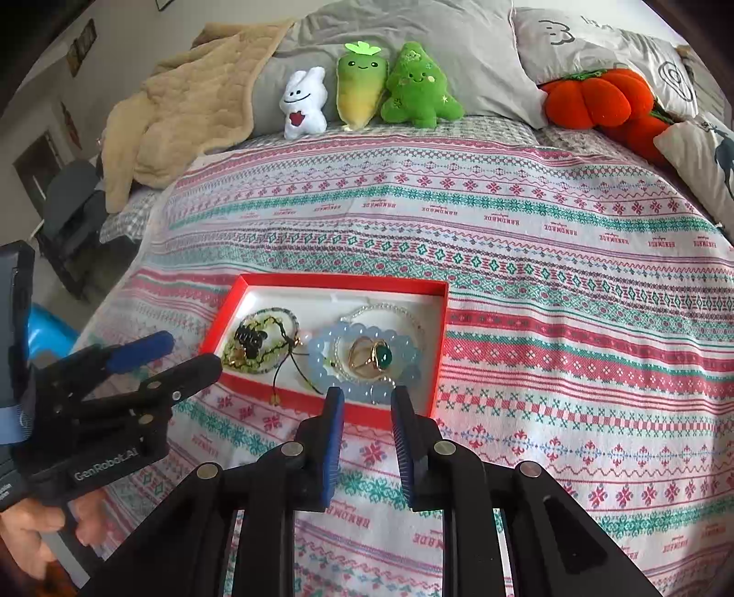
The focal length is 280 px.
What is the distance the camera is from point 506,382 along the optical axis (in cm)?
18.6

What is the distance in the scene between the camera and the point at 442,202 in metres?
0.301

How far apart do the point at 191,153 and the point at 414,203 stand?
2.548ft

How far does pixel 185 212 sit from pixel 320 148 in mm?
321

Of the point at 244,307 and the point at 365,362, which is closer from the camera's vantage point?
the point at 365,362

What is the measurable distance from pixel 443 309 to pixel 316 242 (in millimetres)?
177

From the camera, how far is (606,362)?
167 mm

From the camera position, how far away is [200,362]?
0.131 metres

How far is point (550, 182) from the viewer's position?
0.890ft

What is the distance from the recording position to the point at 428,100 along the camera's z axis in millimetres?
410

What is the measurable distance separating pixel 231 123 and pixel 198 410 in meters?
0.760

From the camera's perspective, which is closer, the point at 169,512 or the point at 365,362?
the point at 169,512

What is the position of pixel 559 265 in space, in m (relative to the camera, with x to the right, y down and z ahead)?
(0.192, -0.058, 0.234)

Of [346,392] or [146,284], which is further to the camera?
[146,284]

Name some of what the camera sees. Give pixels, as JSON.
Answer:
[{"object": "pale blue bead bracelet", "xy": [367, 363]}, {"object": "clear bead strand", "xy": [390, 312]}]

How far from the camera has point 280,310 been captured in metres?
0.224

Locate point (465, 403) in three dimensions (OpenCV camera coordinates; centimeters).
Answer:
(6.9, 5.7, 18.7)

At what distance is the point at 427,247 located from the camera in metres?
0.269
